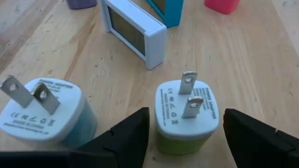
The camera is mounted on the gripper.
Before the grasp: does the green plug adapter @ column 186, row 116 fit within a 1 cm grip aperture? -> nope
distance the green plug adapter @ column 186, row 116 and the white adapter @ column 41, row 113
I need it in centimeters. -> roughly 6.4 cm
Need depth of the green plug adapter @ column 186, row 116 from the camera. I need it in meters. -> Roughly 0.083 m.
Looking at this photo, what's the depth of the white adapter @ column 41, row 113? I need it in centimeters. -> Roughly 7.9 cm.
